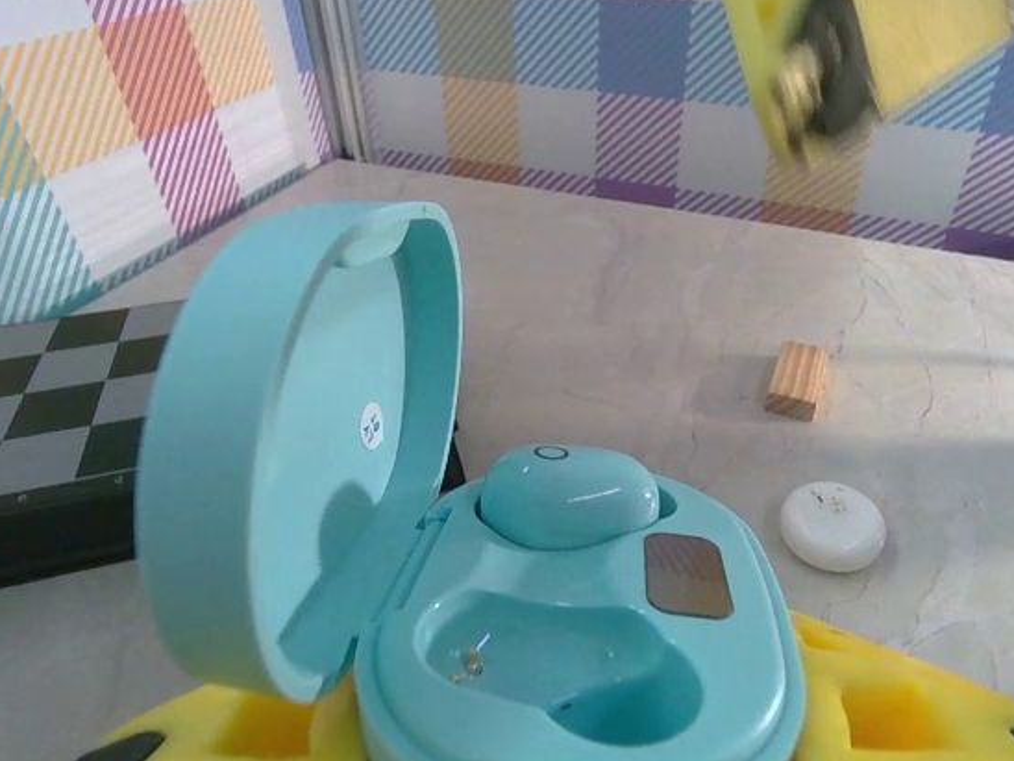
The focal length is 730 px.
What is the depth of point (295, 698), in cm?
5.5
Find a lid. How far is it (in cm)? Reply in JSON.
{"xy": [295, 452], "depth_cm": 6.9}
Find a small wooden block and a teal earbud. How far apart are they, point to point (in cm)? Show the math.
Small wooden block: at (798, 382), depth ≈ 43.9 cm
Teal earbud: at (557, 487), depth ≈ 8.1 cm
Difference in the image plane ≈ 13.6 cm
Depth difference = 43.9 - 8.1 = 35.8 cm
Distance = sqrt(difference in the image plane^2 + depth difference^2) = sqrt(13.6^2 + 35.8^2) = 38.3 cm
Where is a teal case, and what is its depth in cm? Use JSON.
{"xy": [607, 693], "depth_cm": 6.4}
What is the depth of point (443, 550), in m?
0.076
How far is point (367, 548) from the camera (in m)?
0.082
